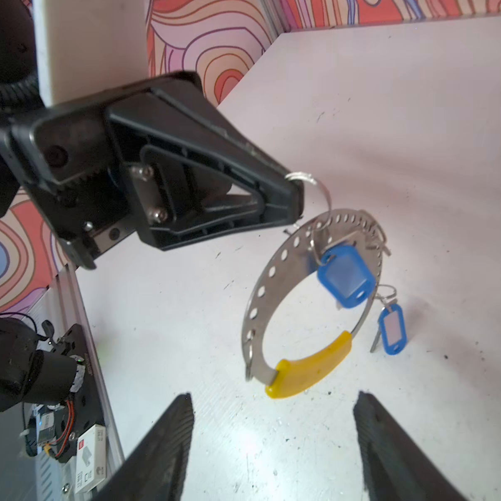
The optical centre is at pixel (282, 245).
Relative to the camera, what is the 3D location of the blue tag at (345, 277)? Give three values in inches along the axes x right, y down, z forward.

[1.4, 0.5, 5.0]

